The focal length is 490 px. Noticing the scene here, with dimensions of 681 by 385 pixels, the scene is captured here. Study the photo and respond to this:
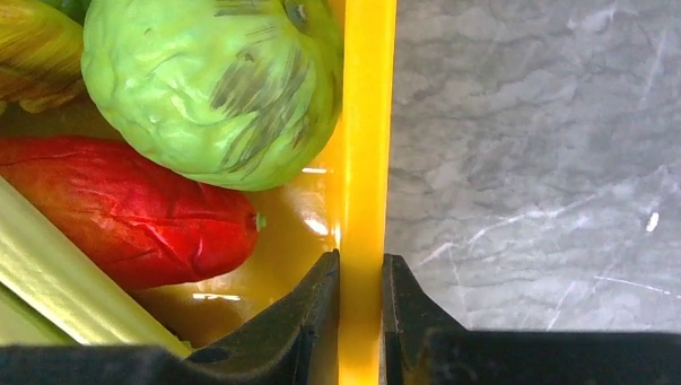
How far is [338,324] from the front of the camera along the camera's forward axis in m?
0.136

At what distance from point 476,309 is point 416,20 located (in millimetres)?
120

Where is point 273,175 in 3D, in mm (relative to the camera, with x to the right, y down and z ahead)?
(-18, -5, 135)

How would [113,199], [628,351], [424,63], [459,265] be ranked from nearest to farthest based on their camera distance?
[628,351], [113,199], [424,63], [459,265]

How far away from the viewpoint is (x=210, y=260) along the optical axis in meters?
0.158

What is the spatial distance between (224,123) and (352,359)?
2.90 inches

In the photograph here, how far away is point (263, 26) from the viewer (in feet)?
0.383

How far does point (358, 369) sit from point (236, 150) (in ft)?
0.230

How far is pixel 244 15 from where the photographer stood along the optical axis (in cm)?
11.6

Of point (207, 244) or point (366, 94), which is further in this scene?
point (207, 244)

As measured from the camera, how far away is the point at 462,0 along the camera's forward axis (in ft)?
0.560

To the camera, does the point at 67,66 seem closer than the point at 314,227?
Yes

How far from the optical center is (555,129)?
0.181 m

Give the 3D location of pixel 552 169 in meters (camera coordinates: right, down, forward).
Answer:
(0.083, -0.009, 0.185)

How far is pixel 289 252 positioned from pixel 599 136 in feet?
0.415

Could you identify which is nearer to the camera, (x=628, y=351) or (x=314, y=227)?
(x=628, y=351)

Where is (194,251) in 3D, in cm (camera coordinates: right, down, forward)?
(-4.4, 1.8, 15.5)

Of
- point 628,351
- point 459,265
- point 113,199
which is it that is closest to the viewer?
point 628,351

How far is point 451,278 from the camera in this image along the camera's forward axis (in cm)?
20.2

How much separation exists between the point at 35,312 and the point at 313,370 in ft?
0.300

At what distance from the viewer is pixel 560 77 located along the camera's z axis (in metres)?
0.175

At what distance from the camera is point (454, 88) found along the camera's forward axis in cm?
18.0
